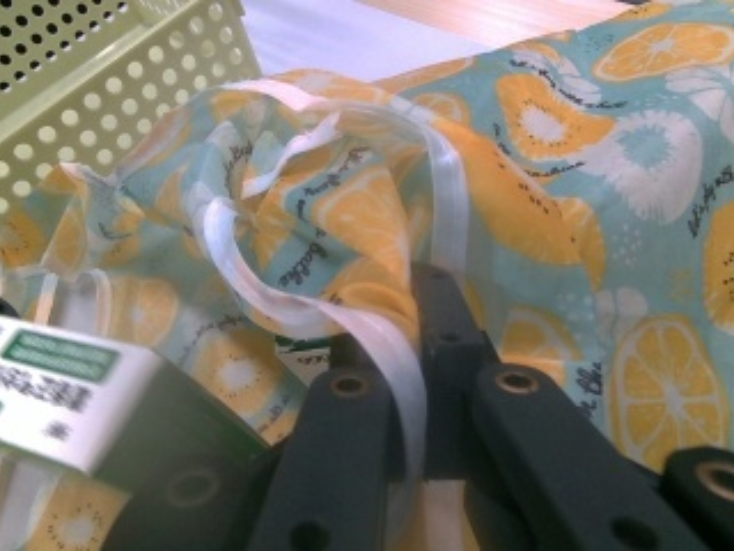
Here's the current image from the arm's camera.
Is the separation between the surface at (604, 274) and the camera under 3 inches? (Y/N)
N
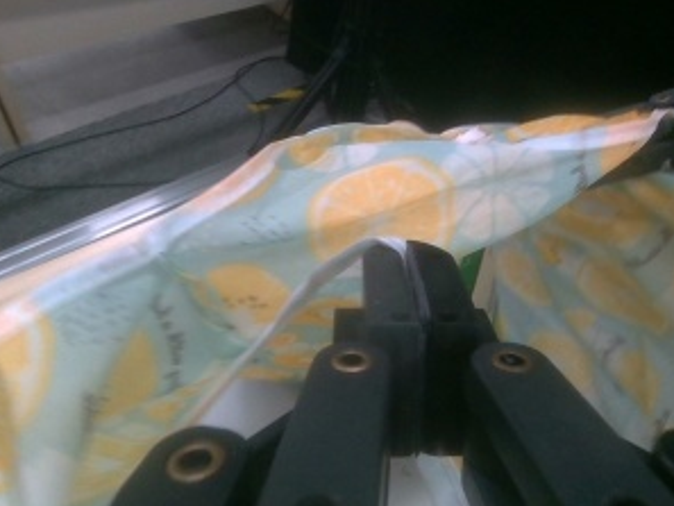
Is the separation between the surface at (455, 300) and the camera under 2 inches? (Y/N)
N
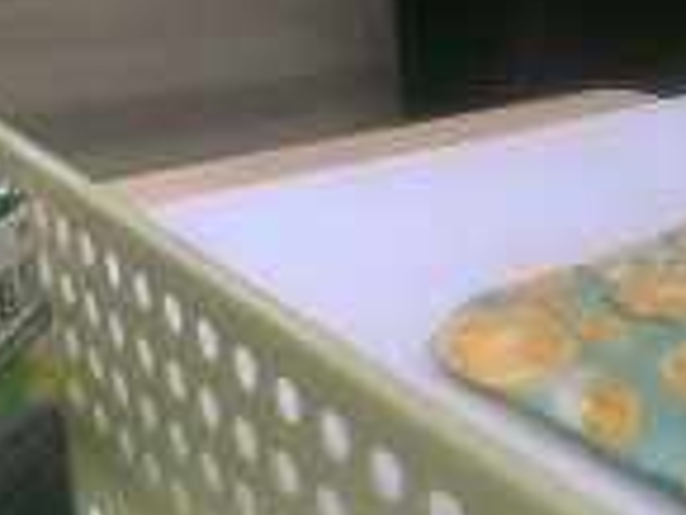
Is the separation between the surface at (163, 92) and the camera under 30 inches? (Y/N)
N
